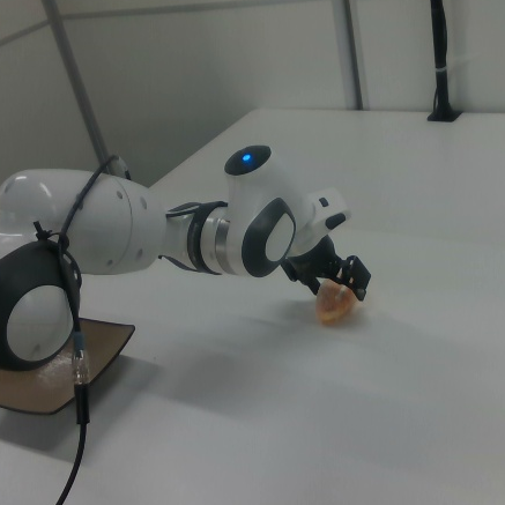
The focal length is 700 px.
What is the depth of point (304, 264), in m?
1.082
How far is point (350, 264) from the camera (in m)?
1.096
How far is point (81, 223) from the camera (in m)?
0.686
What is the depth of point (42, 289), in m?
0.599
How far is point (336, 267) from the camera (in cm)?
111.1
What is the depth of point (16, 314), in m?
0.582
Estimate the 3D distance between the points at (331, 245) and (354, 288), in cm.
9.0
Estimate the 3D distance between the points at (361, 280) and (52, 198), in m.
0.565
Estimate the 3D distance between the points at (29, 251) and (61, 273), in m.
0.033
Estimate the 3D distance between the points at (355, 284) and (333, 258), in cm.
6.6
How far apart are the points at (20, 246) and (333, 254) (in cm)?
56.4
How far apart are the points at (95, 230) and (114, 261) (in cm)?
5.1
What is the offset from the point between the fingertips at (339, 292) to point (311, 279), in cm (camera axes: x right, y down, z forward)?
-4.8, -2.4, 0.1
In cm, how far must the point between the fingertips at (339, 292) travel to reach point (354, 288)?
6.9
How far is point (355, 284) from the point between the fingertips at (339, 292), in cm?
7.2
